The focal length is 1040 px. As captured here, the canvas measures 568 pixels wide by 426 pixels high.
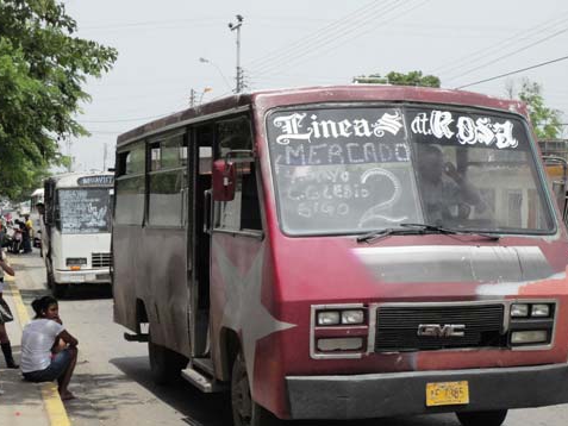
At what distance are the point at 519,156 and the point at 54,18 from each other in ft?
17.3

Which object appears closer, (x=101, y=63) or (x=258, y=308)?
(x=258, y=308)

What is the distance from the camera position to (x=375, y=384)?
643cm

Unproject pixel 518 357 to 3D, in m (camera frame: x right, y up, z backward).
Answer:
(1.56, -0.96, -6.89)

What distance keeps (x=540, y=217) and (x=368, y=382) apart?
1921 millimetres

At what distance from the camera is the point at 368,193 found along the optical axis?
699 centimetres

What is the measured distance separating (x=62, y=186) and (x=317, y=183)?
700 inches

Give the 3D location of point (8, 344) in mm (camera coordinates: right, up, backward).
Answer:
(-3128, -1497, -11880)

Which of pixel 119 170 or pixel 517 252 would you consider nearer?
pixel 517 252

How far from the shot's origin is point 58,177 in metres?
24.3

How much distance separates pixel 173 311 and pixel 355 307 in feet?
11.6

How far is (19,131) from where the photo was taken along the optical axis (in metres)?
14.3

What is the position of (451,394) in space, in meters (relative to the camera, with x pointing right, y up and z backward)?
(1.08, -1.16, -6.63)

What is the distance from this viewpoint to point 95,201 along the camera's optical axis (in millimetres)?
23969

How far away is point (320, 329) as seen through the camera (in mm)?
6469

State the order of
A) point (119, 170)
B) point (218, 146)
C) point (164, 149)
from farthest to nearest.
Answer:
point (119, 170)
point (164, 149)
point (218, 146)

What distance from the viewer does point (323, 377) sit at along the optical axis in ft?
21.2

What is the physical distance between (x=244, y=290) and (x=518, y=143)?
89.4 inches

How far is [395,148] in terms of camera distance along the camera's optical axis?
7.16 m

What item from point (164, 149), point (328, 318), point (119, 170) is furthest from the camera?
point (119, 170)

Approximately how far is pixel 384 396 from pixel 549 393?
124 cm

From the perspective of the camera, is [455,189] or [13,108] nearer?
[455,189]

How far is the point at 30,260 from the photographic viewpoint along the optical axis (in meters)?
42.0
